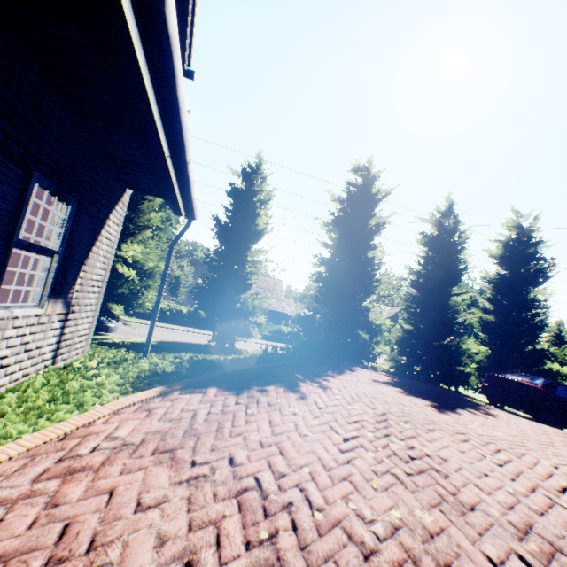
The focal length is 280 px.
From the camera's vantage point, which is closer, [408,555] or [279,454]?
[408,555]

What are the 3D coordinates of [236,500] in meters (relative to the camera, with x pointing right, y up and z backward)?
(-0.37, -1.74, -2.27)

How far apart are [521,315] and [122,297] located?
72.6 feet

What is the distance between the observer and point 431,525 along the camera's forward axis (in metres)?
2.39

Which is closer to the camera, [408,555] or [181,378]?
[408,555]

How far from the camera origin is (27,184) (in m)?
2.96

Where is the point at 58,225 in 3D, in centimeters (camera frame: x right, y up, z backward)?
(-309, 80, -389)

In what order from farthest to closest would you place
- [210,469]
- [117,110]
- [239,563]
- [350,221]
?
[350,221] → [117,110] → [210,469] → [239,563]

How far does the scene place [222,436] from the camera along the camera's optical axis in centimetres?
324

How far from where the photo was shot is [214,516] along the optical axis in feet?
6.82

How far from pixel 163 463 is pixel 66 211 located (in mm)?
3488

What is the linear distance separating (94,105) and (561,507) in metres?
6.77

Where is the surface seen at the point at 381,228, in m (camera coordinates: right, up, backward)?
(4.97, 2.81, -14.38)

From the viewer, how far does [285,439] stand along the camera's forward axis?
3422 millimetres

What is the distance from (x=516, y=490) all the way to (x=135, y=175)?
7.06 meters

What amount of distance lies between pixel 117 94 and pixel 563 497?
21.7 feet

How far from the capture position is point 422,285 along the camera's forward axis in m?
15.3

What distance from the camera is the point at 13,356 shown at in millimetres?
3400

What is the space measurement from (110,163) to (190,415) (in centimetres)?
425

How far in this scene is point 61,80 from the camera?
2941 millimetres

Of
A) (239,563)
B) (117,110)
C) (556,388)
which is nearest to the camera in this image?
(239,563)

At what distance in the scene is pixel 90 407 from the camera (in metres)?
3.46

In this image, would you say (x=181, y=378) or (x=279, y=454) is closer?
(x=279, y=454)
